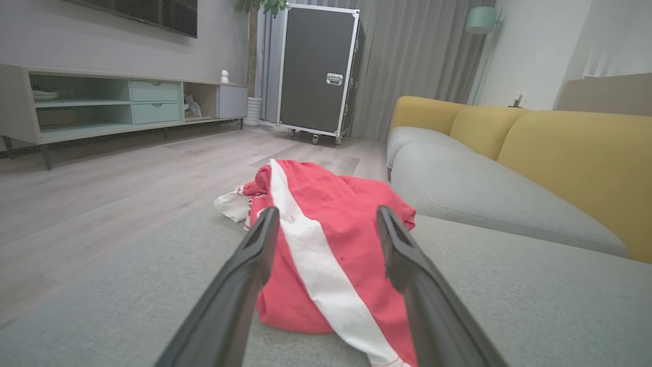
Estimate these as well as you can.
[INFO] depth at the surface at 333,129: 266 cm
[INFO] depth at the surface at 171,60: 218 cm
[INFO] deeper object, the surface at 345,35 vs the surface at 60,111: The surface at 345,35
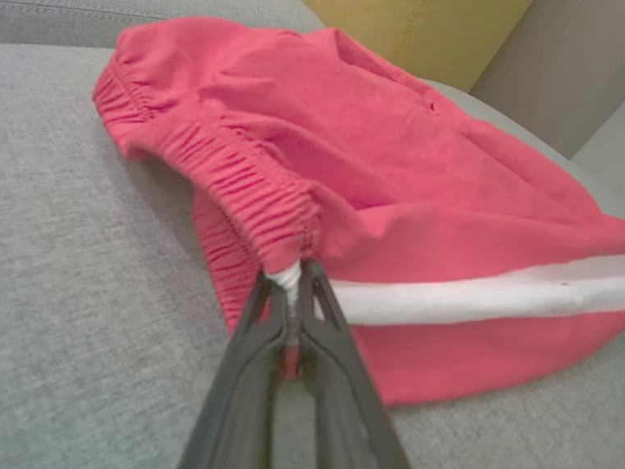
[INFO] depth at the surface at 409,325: 14 cm
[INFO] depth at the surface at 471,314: 14 cm
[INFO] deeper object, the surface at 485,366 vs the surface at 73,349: The surface at 485,366
